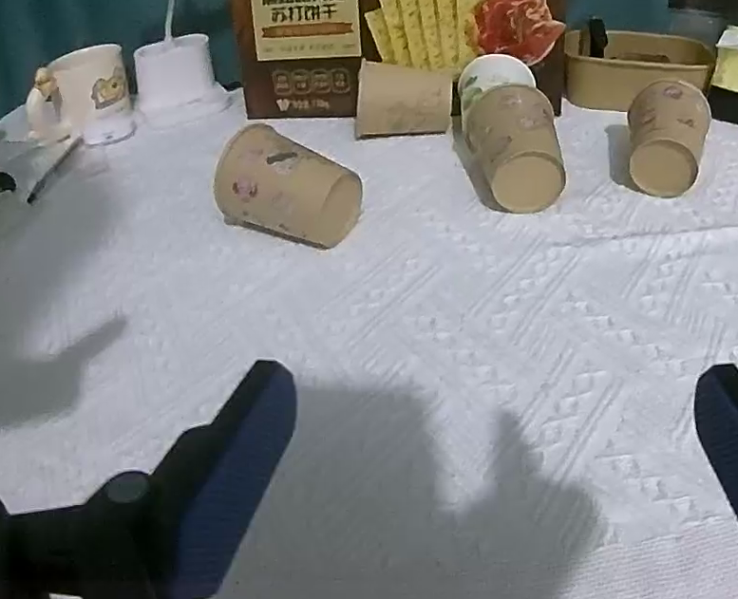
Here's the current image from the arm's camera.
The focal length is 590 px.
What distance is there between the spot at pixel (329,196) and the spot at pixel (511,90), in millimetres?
Roughly 168 millimetres.
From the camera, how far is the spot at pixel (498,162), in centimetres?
Roughly 38.3 centimetres.
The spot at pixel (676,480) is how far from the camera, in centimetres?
Roughly 22.6 centimetres.
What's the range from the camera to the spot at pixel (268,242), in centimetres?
Roughly 41.1 centimetres.
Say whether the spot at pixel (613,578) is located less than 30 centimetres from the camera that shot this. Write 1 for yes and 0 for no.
1
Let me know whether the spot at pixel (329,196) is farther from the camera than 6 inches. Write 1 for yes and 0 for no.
1
